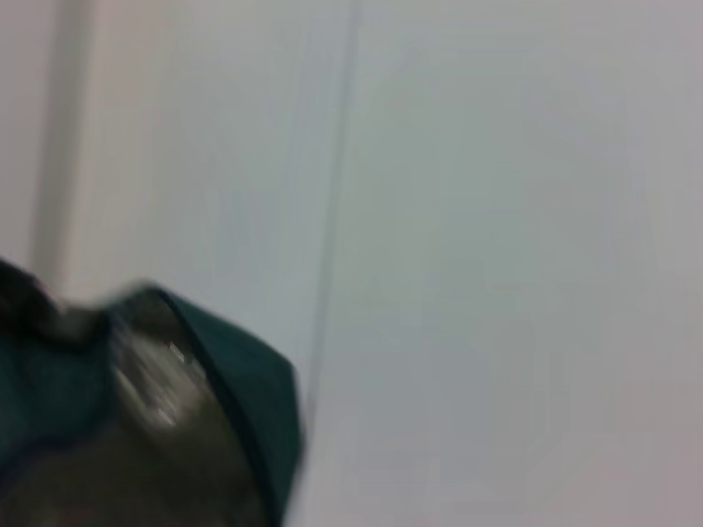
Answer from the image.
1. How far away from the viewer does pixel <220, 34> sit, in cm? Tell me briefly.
64.4 centimetres, roughly.
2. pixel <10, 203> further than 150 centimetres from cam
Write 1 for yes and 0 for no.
0
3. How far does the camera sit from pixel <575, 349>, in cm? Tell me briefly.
39.6 centimetres or so.
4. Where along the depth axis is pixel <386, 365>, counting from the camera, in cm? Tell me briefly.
Estimated at 49.1 centimetres.
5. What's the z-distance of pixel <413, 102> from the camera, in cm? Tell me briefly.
The depth is 48.2 centimetres.
